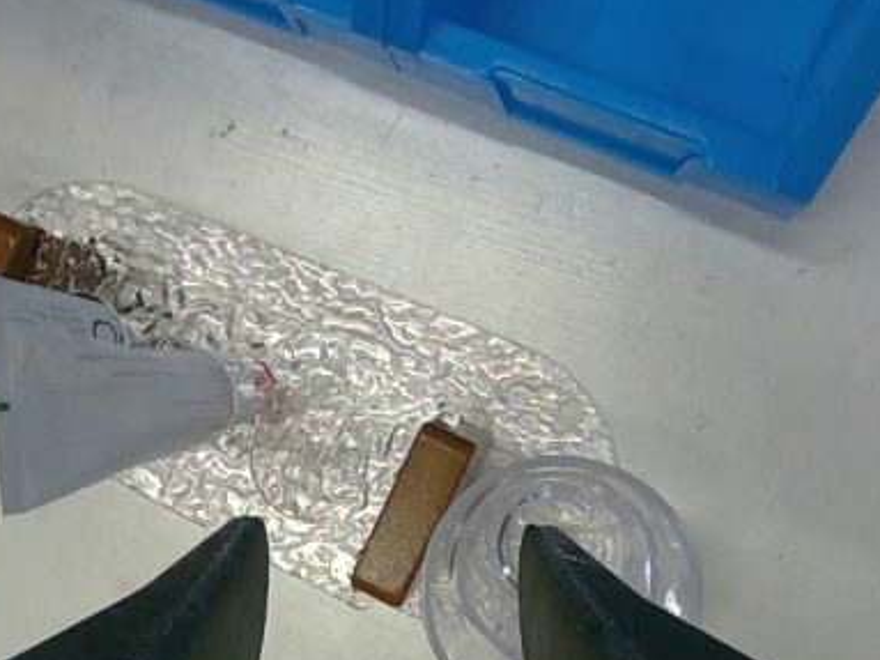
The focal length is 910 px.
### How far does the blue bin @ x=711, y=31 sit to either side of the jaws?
right by 11.8 cm

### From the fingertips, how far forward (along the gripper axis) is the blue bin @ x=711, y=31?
25.3 cm

